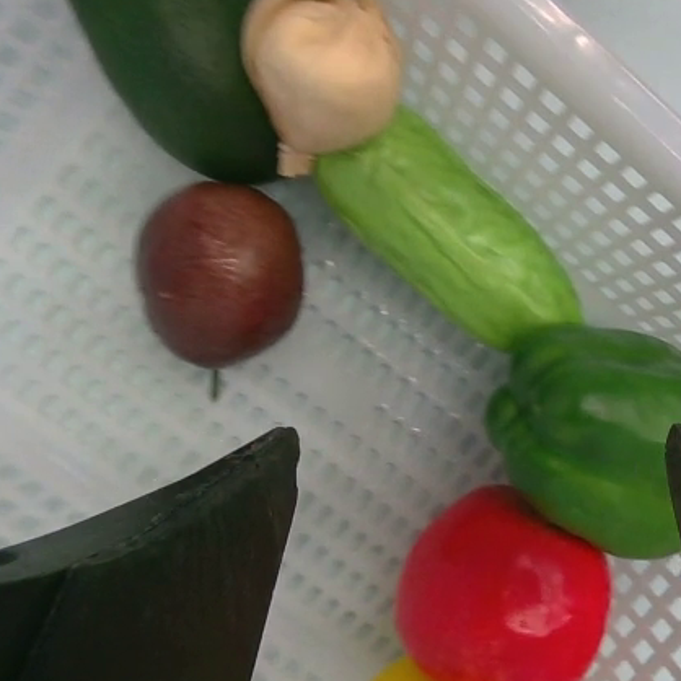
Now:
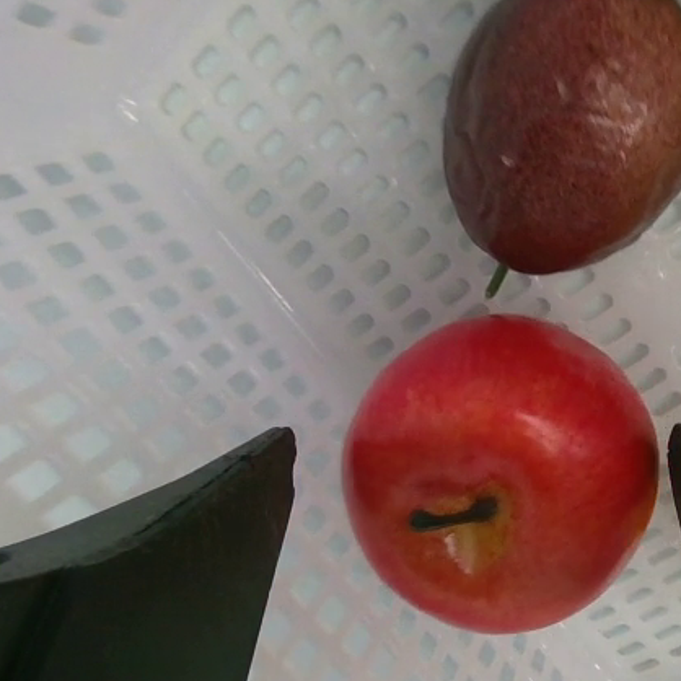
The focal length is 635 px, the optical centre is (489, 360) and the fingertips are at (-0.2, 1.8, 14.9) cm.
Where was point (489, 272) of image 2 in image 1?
[200, 383]
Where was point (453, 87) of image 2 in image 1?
[133, 265]
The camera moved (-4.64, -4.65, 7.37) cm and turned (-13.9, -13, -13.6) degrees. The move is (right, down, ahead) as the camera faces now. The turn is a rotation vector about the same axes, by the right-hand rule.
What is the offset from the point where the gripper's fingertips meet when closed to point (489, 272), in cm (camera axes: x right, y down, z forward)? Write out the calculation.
Same point in image 1: (200, 383)
Lens distortion: small
Without the rotation = (200, 383) rotated by (13.9, 13, 13.6) degrees = (374, 182)
Disparity in x = 374 - 489 = -115 px
Pixels from centre = 374 - 489 = -115 px
Depth = (focal length * move right - pixels from centre * move ahead) / disparity = (635 * (-4.64) - (-115) * 7.37) / (-115) = (-2946.4 - (-847.55)) / (-115) = -2098.85 / (-115) = 18.3 cm
Right of the camera = (x - centre x) * depth / focal length = (489 - 489) * 18.3 / 635 = 0.0 cm
Down from the camera = (y - centre y) * depth / focal length = (272 - 360) * 18.3 / 635 = -2.5 cm
Offset = (right, down, depth) - fingertips = (0.0, -2.5, 18.3) - (-0.2, 1.8, 14.9) = (0.2, -4.3, 3.4) cm
Between the fingers? no
